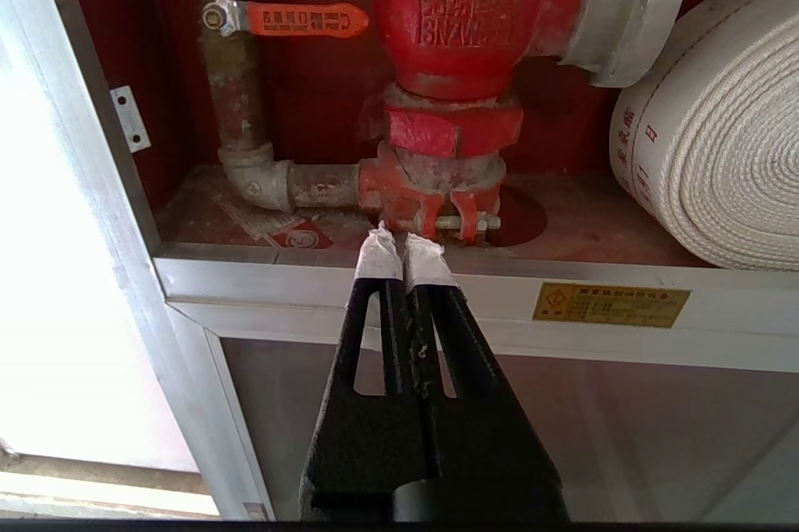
**What size is the orange label @ x=609, y=304 along its longest edge? In inches, please. Reply in plain English.**
The estimate for the length of the orange label @ x=609, y=304 is 3.6 in.

